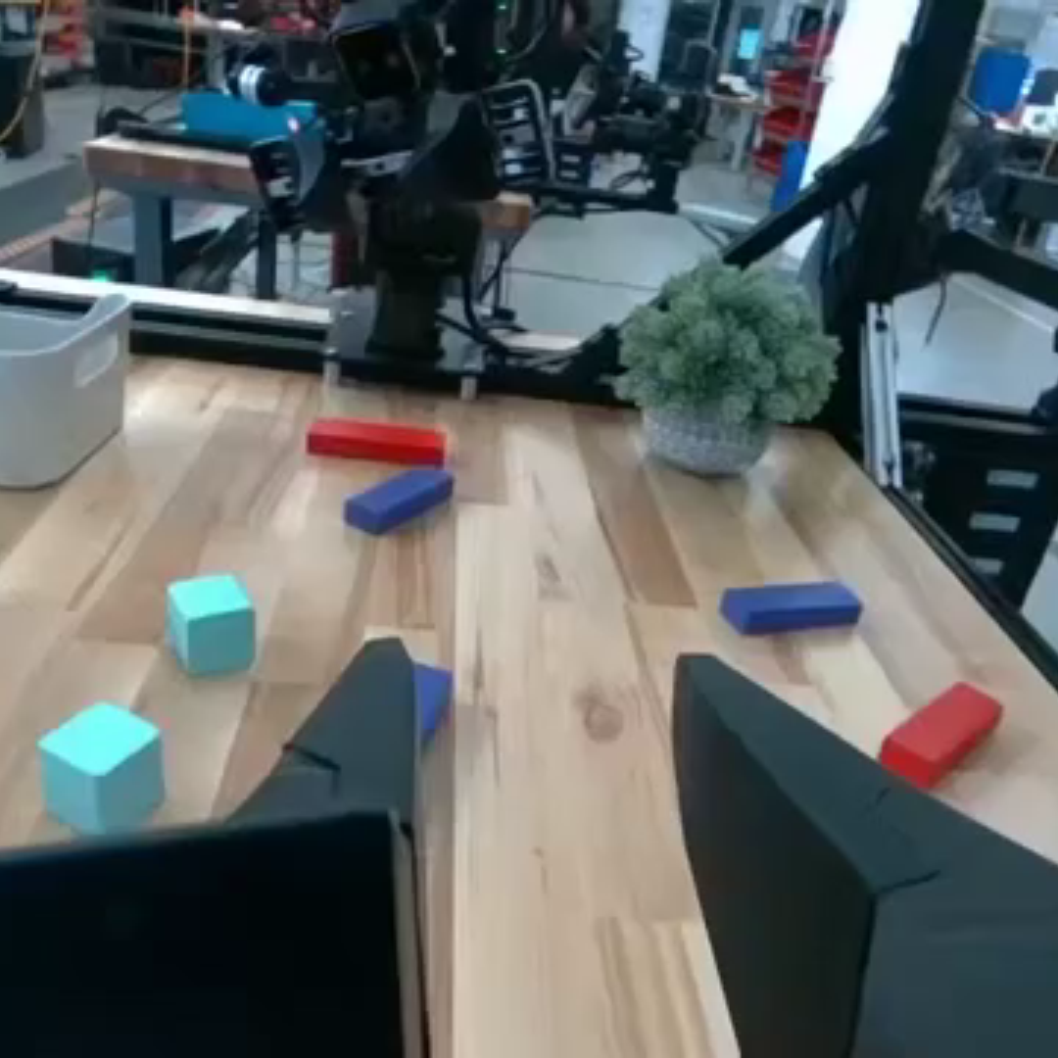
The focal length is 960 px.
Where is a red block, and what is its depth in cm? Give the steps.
Pixel: (357, 439)
Edges: (311, 434), (445, 448)
Size in the image = √((445 - 311)² + (448 - 434)²) = 135 px
Real size ≈ 8.9 cm
Depth = focal length · real size / size in the image = 960 · 8.9 / 135 = 63.3 cm
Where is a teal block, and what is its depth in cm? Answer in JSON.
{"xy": [101, 750], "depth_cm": 32.2}
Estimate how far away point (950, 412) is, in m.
0.835
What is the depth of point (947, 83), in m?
0.699
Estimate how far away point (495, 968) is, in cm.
30.5
